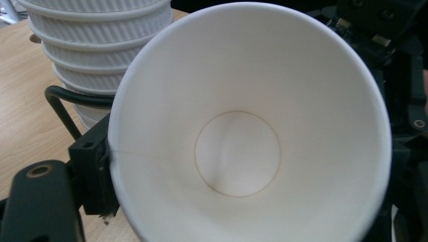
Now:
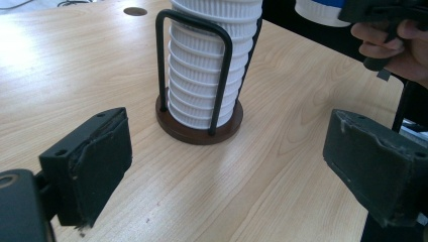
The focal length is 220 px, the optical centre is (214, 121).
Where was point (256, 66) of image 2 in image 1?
hidden
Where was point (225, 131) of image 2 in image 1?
hidden
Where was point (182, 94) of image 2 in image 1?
hidden
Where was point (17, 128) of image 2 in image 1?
out of view
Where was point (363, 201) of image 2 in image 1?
on the gripper
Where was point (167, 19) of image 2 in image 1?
[87, 39]
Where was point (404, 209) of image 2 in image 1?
on the gripper
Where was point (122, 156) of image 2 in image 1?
on the gripper
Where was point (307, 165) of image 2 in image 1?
hidden
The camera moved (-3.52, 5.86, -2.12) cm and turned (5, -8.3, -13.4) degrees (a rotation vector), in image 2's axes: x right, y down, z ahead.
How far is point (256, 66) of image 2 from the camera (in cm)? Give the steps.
Same point in image 1: hidden, so can't triangulate
Estimated depth ≈ 38.2 cm
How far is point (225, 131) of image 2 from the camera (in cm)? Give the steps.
Same point in image 1: hidden, so can't triangulate
Estimated depth ≈ 24.7 cm
